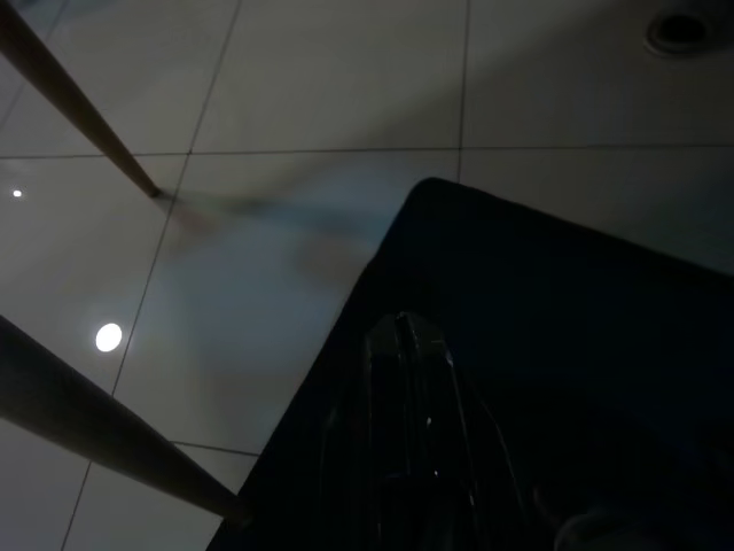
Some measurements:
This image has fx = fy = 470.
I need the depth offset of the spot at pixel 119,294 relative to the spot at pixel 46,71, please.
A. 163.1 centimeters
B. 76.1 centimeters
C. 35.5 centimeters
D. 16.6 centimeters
C.
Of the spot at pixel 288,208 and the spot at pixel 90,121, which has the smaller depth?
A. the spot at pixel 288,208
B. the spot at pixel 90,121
B.
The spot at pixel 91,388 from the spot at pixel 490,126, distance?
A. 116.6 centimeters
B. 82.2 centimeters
B.
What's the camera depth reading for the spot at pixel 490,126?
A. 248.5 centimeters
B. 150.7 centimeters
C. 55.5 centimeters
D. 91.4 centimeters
D.
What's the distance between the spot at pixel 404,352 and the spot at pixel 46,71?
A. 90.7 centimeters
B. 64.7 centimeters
B.
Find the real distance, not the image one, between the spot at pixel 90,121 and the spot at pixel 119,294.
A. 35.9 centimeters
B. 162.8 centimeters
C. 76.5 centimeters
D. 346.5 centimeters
A.
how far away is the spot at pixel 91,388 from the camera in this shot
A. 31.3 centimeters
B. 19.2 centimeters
A.
